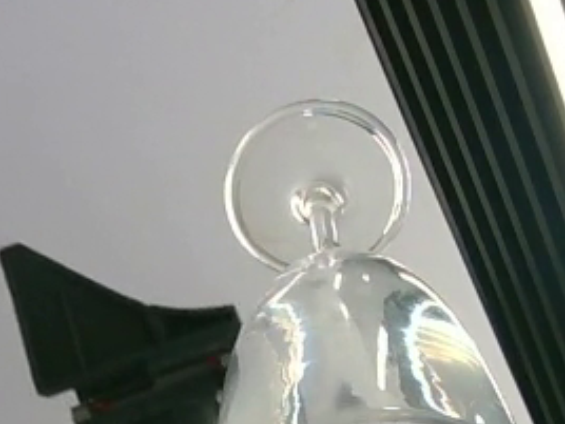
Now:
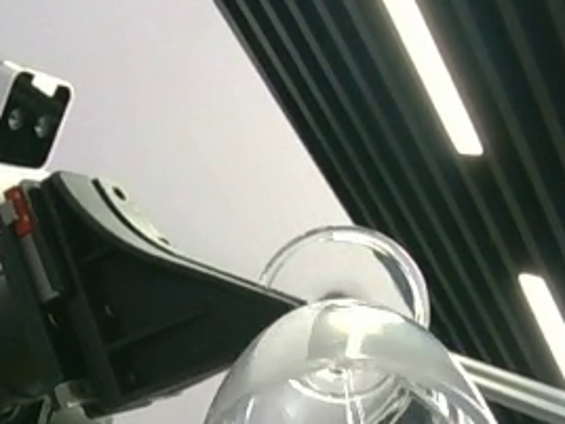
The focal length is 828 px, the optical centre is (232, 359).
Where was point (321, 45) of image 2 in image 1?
[518, 212]
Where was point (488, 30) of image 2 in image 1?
out of view
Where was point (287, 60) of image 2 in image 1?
[482, 220]
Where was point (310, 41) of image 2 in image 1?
[508, 207]
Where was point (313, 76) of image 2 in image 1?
[504, 240]
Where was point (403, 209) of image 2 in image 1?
out of view
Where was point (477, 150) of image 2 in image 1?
out of view
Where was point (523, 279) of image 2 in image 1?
out of view
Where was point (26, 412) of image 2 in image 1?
out of view
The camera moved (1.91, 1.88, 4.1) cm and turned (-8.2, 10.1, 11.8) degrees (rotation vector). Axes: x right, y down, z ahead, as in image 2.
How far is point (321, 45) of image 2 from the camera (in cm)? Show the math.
Same point in image 1: (518, 212)
Lens distortion: small
Without the rotation = (518, 212) rotated by (8.2, -10.1, -11.8) degrees = (324, 54)
Parallax in y = 54 - 45 = 9 px, too small to triangulate
Estimated depth ≈ 288.2 cm
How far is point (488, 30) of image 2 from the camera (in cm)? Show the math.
Same point in image 1: out of view, so can't triangulate
Estimated depth ≈ 228.2 cm
